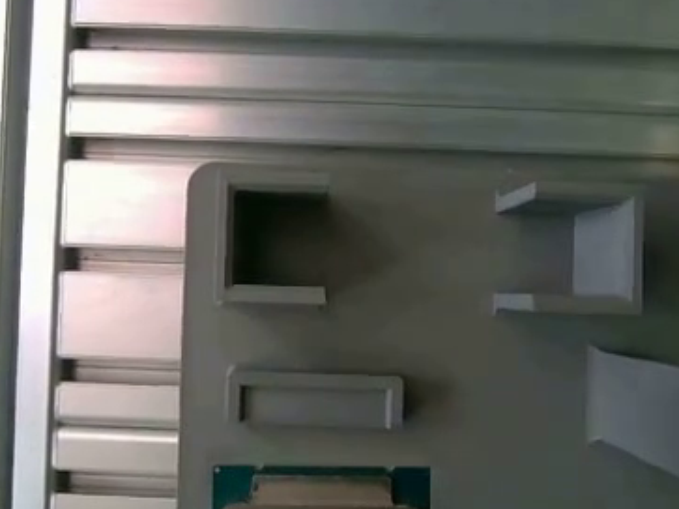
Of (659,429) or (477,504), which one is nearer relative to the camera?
(659,429)

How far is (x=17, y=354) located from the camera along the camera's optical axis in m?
0.26

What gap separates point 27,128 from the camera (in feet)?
0.86

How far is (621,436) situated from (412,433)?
6.7 cm

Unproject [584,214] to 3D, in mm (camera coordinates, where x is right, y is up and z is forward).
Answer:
(81, 13, 255)

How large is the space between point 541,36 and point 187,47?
12.8 cm

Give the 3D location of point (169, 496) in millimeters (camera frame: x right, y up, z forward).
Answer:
(-61, -87, 260)

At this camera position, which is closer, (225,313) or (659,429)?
(659,429)

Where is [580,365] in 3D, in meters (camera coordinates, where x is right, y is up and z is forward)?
(0.083, -0.039, 0.264)

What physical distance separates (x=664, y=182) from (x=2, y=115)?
236 mm

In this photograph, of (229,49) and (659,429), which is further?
(229,49)

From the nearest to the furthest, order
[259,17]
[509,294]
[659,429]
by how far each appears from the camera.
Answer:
[659,429] → [509,294] → [259,17]

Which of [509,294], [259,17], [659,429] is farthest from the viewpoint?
[259,17]

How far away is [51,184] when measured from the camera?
260 millimetres

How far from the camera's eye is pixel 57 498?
25.6cm

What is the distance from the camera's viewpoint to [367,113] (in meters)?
0.27

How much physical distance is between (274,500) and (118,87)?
17.2cm

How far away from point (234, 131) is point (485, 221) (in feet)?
0.31

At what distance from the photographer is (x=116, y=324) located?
0.26 m

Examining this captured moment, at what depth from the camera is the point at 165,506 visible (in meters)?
0.26

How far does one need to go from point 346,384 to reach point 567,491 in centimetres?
8.7

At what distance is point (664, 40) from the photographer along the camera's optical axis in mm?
278

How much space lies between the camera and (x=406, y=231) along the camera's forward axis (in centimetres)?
26.2
